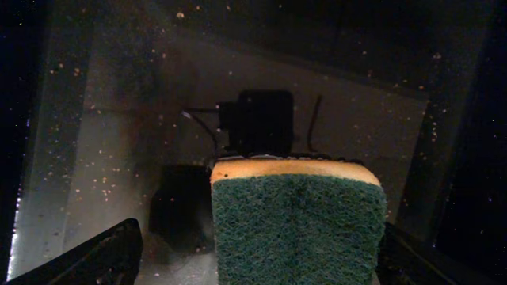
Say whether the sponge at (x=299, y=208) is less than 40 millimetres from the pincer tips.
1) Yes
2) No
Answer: 1)
